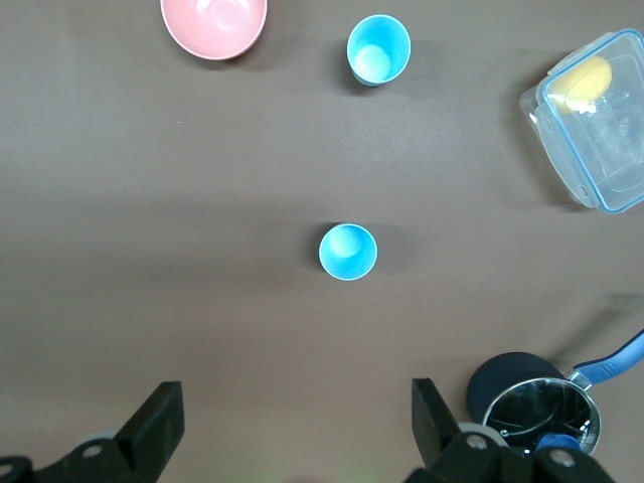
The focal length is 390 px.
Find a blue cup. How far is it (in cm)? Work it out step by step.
Position in the image: (347, 247)
Edge pixels: (319, 252), (376, 252)
Size in pixels = 376 − 319 = 57 px
True size ≈ 8.6 cm
Depth = focal length × true size ÷ size in pixels = 390 × 8.6 ÷ 57 = 58.8 cm
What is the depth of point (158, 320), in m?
0.632
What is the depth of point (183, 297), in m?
0.623
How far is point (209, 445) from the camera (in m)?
0.679
